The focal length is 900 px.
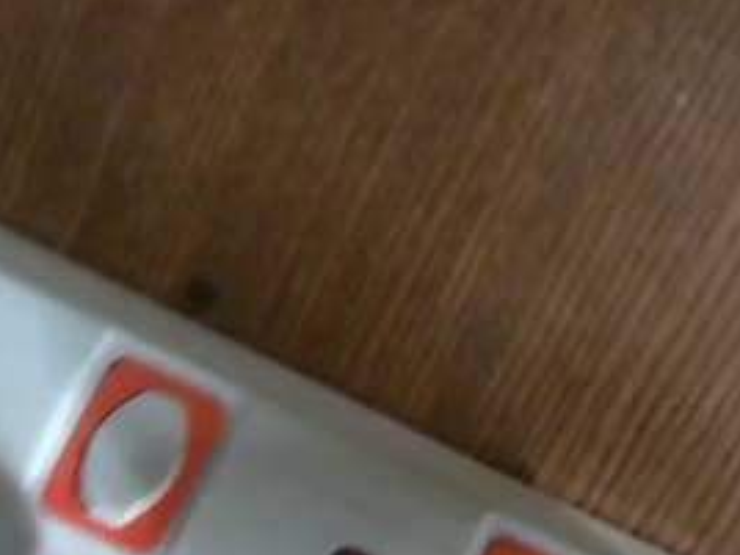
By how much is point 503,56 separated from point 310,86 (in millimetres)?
28

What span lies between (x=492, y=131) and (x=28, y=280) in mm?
65

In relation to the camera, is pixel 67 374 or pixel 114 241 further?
pixel 114 241

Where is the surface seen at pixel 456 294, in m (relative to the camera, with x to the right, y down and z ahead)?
(0.013, 0.003, 0.135)

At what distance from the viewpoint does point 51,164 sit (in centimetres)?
13.9

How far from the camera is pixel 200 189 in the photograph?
0.137 meters

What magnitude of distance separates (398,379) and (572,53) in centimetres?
5.4

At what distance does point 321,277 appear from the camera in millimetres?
136

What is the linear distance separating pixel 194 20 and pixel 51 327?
0.156 ft

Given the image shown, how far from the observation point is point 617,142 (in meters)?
0.129

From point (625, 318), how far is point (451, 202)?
32 mm

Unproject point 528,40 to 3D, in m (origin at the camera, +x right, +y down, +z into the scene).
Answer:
(0.023, -0.034, 0.128)

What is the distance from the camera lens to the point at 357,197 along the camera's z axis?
0.135 metres

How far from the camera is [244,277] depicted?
0.138 metres

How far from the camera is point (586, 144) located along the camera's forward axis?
5.10 inches

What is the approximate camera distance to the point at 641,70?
0.127m

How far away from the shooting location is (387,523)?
0.116 meters

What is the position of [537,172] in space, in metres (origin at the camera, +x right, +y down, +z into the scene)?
(0.025, -0.015, 0.131)
